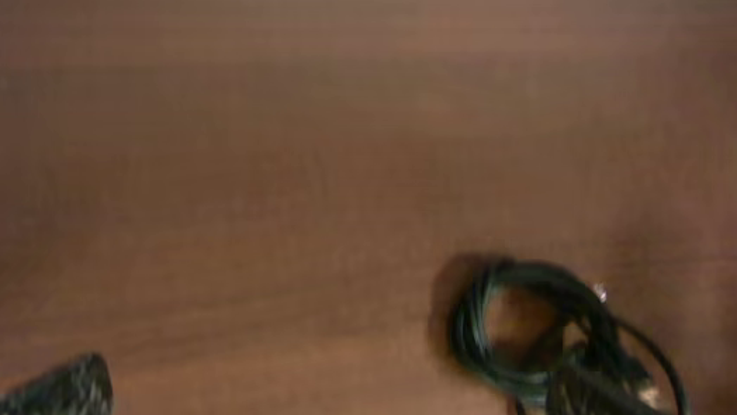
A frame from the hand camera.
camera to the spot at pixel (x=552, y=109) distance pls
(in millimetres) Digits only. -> 474
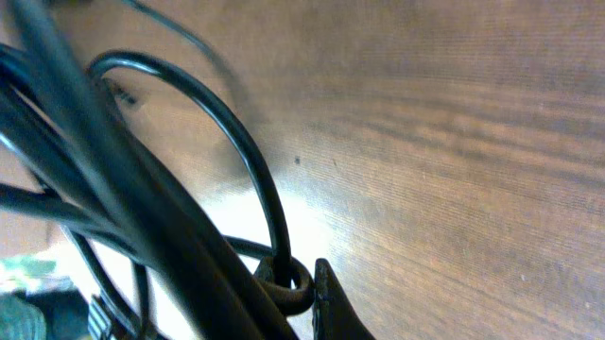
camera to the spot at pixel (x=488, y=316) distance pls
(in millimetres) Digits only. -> 161
